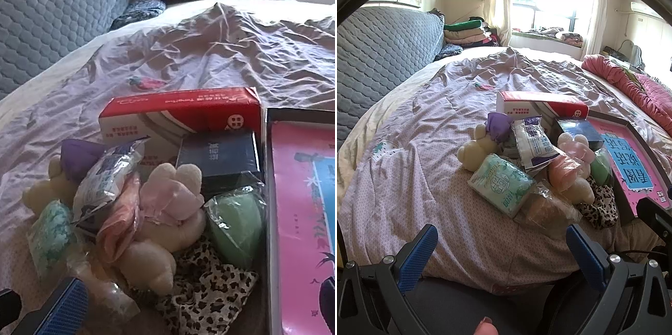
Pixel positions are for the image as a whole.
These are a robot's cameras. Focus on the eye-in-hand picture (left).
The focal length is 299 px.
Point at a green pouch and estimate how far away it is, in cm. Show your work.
Location: (241, 232)
Opposite edges: (232, 191), (243, 268)
Size in pixels = √((243 - 232)² + (268 - 191)²) = 78 px
Physical size ≈ 6.0 cm
Distance = focal length · physical size / size in pixels = 299 · 6.0 / 78 = 23.0 cm
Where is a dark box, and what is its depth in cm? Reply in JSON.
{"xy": [217, 155], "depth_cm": 26.6}
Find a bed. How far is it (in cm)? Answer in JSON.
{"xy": [308, 68], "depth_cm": 56.7}
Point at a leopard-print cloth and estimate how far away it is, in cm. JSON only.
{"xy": [207, 299], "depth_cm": 19.6}
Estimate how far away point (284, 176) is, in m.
0.315
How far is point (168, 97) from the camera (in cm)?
32.5
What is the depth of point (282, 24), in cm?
82.5
